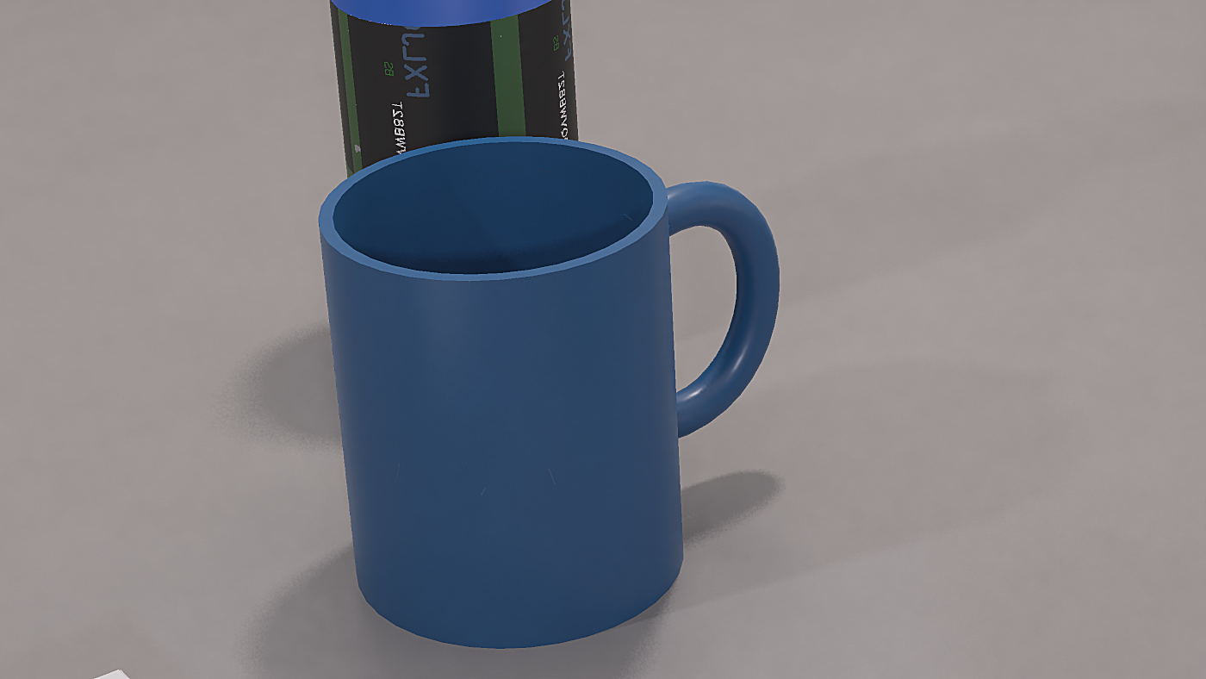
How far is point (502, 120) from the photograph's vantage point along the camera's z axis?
25.64 inches

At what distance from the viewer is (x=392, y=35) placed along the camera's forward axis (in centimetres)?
64.2

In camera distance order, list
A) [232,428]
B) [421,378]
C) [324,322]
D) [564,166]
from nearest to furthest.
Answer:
1. [421,378]
2. [564,166]
3. [232,428]
4. [324,322]

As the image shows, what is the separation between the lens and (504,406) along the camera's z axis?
55.6 centimetres

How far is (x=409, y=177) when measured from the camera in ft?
1.97

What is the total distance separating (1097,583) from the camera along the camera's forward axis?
0.59 m

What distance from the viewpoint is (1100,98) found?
833mm

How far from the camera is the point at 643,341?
0.57m

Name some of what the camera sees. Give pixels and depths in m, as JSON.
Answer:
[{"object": "mug", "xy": [523, 381], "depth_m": 0.554}]

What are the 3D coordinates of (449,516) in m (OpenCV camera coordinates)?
(-0.032, 0.036, 0.569)

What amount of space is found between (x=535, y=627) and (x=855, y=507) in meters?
0.09

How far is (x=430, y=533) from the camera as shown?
0.57 m

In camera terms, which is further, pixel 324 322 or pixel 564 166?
pixel 324 322

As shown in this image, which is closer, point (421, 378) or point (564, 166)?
point (421, 378)

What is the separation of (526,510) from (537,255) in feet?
0.24

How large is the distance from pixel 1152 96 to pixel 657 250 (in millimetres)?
312

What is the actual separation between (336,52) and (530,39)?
1.94 inches

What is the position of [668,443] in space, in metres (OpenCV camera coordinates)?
(0.014, 0.022, 0.587)
